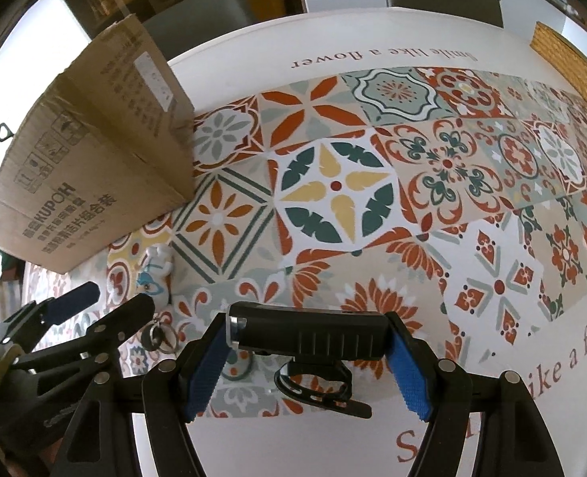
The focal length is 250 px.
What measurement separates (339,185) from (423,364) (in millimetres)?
130

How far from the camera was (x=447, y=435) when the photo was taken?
1.46 inches

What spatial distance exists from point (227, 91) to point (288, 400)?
0.316m

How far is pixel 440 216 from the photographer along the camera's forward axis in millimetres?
145

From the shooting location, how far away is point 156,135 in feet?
0.481

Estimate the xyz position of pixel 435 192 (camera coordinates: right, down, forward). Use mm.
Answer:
(100, -34, 152)

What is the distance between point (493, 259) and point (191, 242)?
0.220 m

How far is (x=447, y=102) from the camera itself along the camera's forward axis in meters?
0.183

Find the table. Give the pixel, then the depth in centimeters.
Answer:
[343, 449], 10.5 centimeters

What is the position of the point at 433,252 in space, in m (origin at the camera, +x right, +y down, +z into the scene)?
(0.089, 0.008, 0.138)

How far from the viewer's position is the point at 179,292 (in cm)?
16.6

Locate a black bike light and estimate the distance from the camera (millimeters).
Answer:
(308, 331), 97 millimeters

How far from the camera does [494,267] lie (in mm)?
124

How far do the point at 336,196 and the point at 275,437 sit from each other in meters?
0.166

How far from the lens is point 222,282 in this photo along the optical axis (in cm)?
16.2

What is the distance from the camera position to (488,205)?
13.9 cm

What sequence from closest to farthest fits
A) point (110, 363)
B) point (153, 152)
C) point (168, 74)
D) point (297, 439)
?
point (110, 363) → point (297, 439) → point (153, 152) → point (168, 74)

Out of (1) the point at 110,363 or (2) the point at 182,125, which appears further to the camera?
(2) the point at 182,125

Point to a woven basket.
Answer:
(570, 64)

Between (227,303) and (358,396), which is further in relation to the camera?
(227,303)
